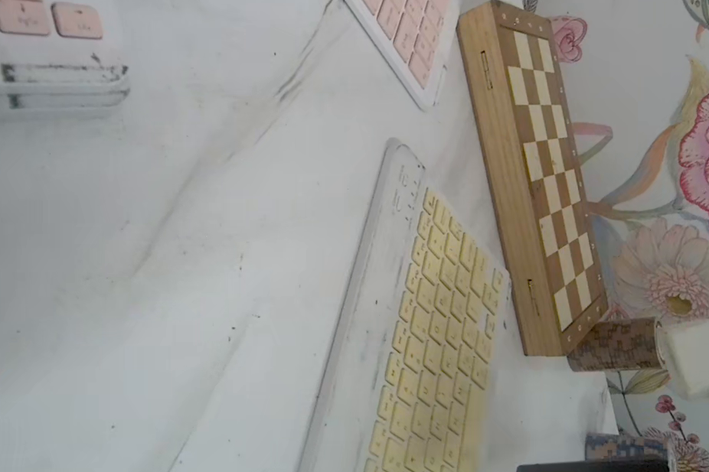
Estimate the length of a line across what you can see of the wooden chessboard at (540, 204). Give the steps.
Physical size ≈ 23.8 cm
Edge pixels: (498, 1), (571, 349)
Apparent size = sqrt((571 - 498)^2 + (349 - 1)^2) = 356 px
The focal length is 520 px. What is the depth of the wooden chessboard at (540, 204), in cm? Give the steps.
Depth = focal length * physical size / apparent size = 520 * 23.8 / 356 = 34.8 cm
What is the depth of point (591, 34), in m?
0.520
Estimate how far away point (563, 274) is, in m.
0.382
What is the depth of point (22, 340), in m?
0.145
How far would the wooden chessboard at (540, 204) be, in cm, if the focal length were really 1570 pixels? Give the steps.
Depth = focal length * physical size / apparent size = 1570 * 23.8 / 356 = 105.0 cm
